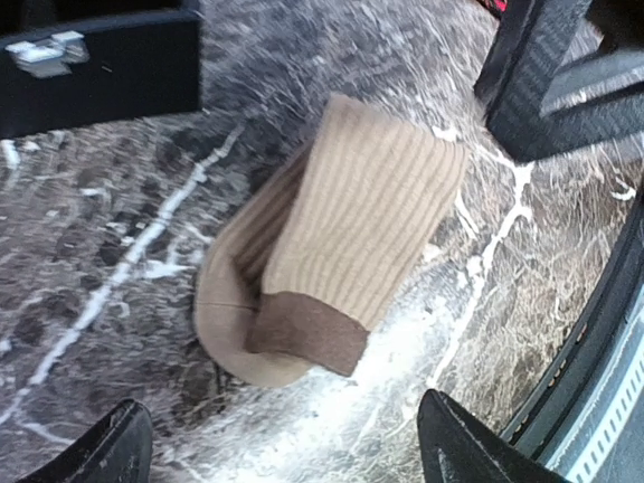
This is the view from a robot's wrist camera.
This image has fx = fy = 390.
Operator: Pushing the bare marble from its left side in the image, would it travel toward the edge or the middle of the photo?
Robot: the middle
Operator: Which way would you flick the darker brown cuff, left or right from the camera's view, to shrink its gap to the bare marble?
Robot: left
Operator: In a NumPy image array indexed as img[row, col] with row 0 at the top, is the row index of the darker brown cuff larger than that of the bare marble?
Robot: yes
